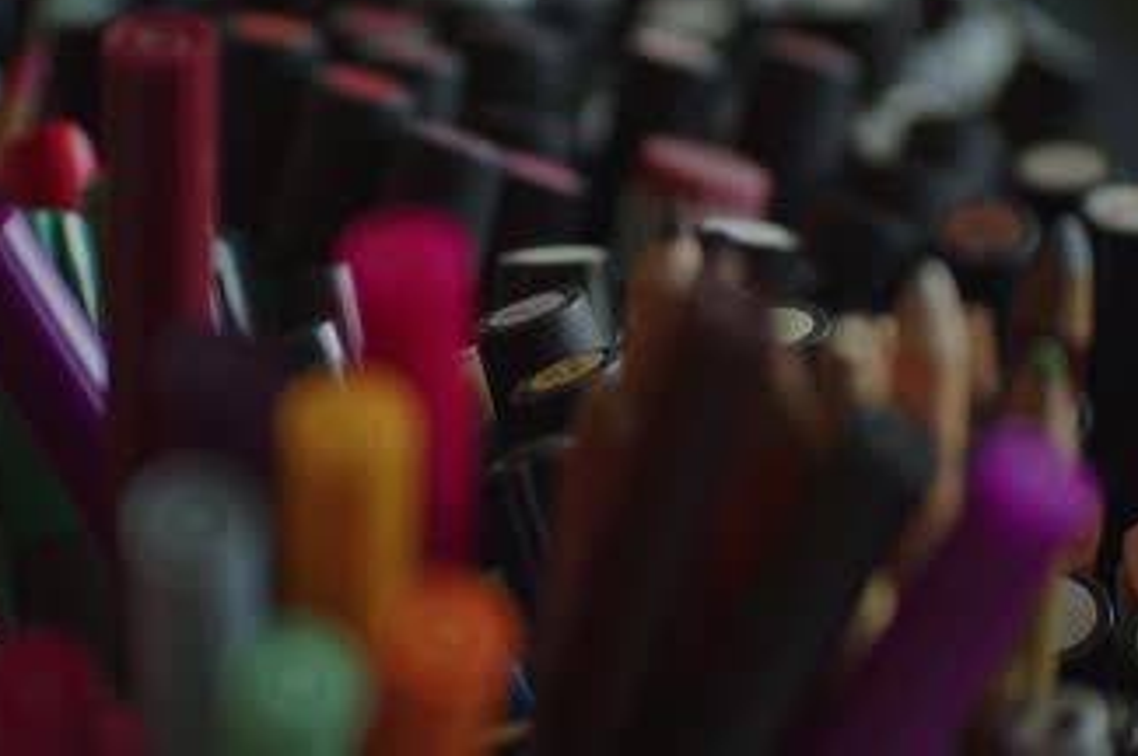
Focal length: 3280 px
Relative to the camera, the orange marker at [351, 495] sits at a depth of 26 centimeters.
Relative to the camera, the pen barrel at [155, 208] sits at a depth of 29 centimeters.
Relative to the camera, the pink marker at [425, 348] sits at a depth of 29 centimeters.
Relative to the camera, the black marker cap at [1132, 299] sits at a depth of 39 centimeters.
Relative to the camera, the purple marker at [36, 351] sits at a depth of 32 centimeters.
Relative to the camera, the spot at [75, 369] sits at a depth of 32 centimeters.
